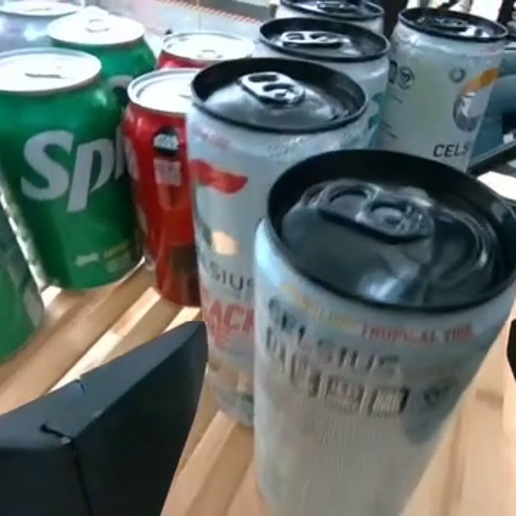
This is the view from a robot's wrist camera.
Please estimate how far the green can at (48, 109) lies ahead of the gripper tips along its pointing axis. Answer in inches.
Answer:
4.6 inches.
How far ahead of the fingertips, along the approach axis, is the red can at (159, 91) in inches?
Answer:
5.3 inches.
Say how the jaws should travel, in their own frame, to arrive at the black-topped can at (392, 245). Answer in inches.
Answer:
Right: 0.2 inches / up: 1.0 inches / back: 0.1 inches.
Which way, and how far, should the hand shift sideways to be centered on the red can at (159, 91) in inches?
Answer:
Left: 3.4 inches.
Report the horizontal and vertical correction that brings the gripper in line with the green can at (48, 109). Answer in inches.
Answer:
Left: 5.1 inches / up: 1.9 inches.
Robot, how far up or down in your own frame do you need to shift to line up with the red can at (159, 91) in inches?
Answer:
Up: 2.2 inches.
